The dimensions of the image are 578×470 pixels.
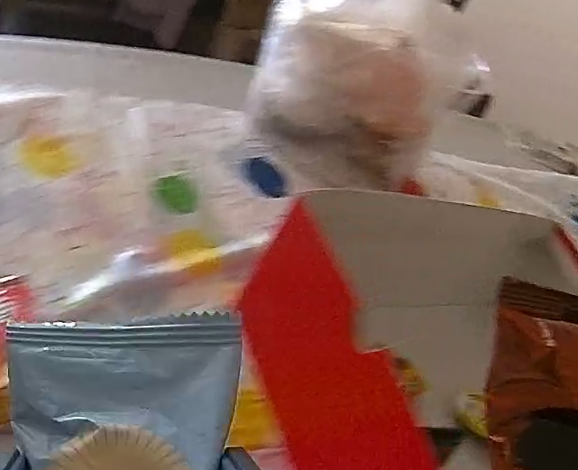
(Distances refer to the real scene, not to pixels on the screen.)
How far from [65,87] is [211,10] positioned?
5.195 feet

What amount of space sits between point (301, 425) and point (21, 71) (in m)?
0.410

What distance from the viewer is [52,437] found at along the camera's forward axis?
5.54 inches

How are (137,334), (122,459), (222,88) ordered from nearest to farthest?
(122,459) → (137,334) → (222,88)

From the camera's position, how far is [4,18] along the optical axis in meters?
1.977

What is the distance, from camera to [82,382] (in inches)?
5.94

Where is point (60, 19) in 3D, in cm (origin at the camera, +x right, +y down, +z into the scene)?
(-70.2, -71.1, 201.9)

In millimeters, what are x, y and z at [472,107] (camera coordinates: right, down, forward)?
(299, -202, 1041)

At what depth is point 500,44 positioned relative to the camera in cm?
137.6

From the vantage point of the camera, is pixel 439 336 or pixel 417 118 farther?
pixel 417 118

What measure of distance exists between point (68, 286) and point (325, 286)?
168mm

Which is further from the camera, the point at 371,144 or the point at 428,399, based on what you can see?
the point at 371,144

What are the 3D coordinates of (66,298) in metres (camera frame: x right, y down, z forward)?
(-0.140, 0.039, 0.410)

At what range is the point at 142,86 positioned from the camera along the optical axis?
2.095ft

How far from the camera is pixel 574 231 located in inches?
33.02

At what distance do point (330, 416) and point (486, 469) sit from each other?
0.171 m

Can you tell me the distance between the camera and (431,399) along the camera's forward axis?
0.491 m

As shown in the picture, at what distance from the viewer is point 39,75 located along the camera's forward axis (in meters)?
0.583

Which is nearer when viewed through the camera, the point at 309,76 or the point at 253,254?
the point at 253,254

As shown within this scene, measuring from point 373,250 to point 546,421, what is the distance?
297 millimetres

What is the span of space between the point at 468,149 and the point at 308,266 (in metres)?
0.537

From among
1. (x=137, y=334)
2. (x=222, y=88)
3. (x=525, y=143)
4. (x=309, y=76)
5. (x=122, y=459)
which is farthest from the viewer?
(x=525, y=143)

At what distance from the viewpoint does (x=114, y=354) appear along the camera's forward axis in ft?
0.515
